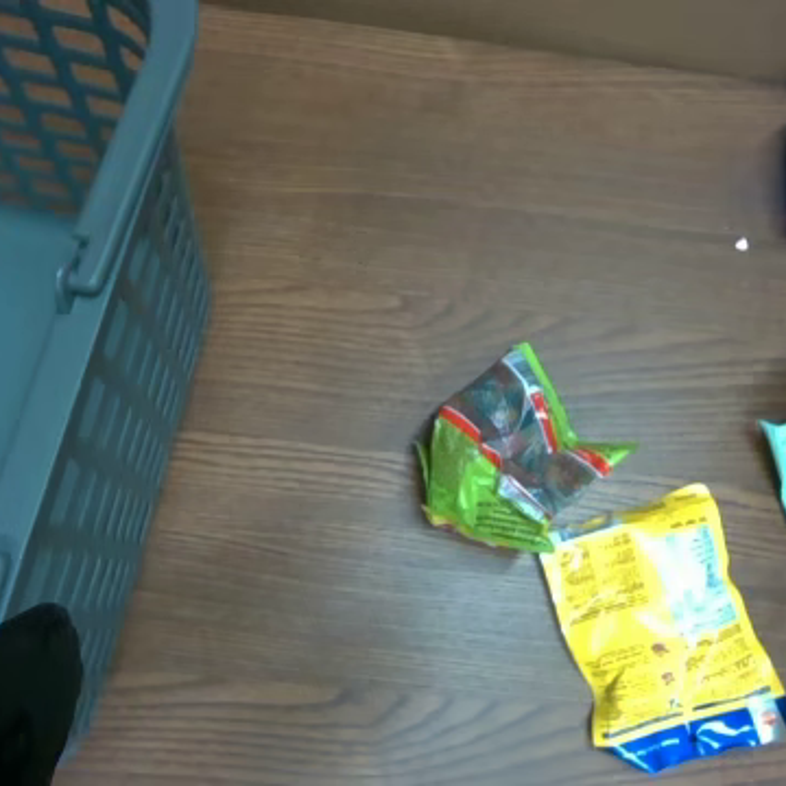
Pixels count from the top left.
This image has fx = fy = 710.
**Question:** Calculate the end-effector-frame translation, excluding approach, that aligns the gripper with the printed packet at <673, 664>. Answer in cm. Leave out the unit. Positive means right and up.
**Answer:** (15.5, -30.0)

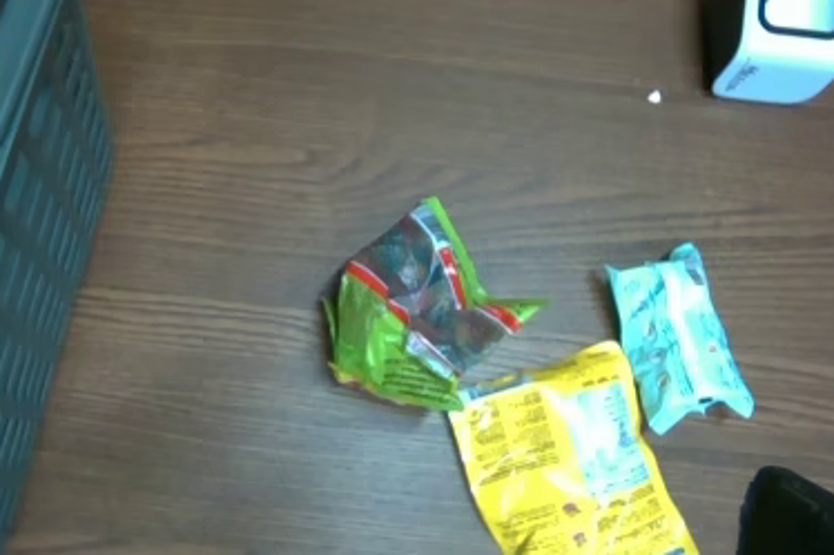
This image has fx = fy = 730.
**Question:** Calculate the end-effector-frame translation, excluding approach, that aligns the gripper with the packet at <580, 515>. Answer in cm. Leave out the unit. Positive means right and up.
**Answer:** (15.3, -29.6)

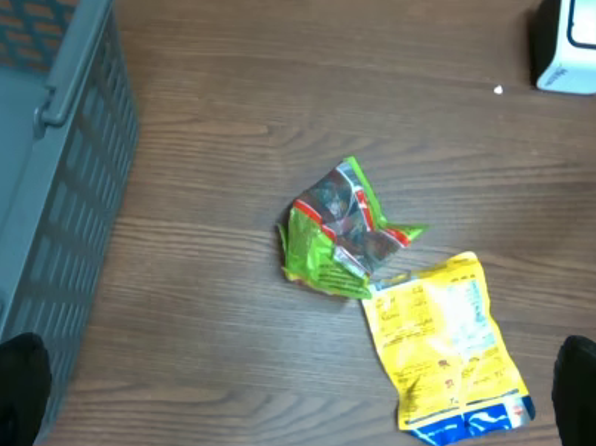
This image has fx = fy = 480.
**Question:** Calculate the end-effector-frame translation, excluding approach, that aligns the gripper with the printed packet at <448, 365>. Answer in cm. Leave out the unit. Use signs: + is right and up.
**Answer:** (15.3, -29.4)

